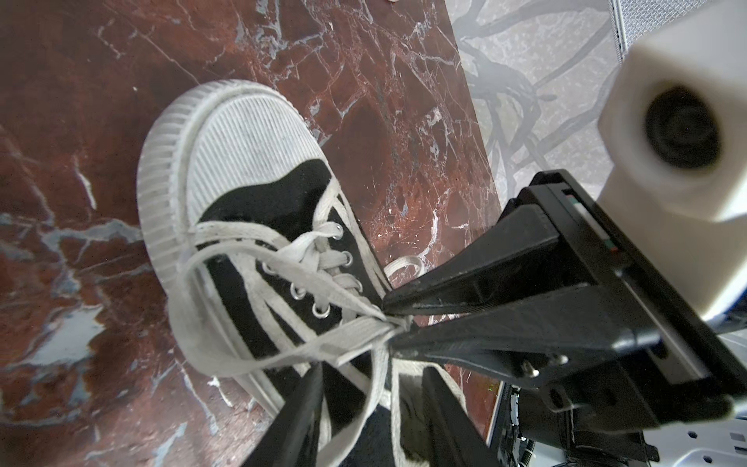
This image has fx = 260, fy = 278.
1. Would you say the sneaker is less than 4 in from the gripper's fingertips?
Yep
